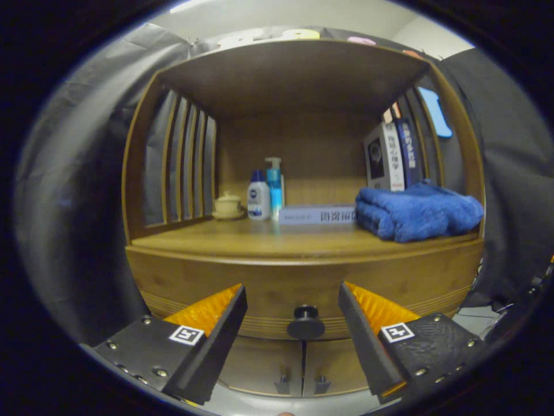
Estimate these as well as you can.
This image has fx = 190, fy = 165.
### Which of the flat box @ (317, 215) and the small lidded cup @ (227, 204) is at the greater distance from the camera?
The small lidded cup.

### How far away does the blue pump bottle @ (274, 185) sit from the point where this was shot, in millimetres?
463 mm.

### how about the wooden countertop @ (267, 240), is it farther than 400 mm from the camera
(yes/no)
No.

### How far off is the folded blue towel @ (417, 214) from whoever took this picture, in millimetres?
164 mm.

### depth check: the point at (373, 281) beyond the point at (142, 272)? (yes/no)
No.

